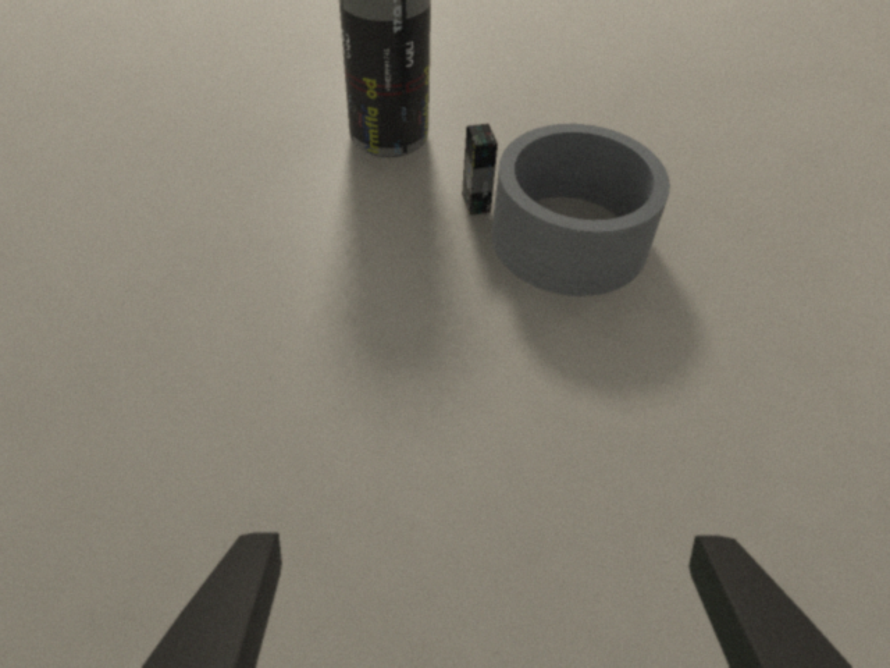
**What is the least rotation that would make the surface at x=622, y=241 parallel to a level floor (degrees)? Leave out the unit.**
90

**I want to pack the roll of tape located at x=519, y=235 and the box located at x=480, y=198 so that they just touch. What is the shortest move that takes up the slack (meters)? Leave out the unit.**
0.004

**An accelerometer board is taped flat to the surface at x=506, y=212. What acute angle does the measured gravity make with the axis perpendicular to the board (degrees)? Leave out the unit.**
90

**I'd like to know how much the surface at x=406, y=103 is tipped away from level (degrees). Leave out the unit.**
90

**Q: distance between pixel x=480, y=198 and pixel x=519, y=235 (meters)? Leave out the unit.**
0.055

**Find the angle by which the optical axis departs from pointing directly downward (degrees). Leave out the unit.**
40

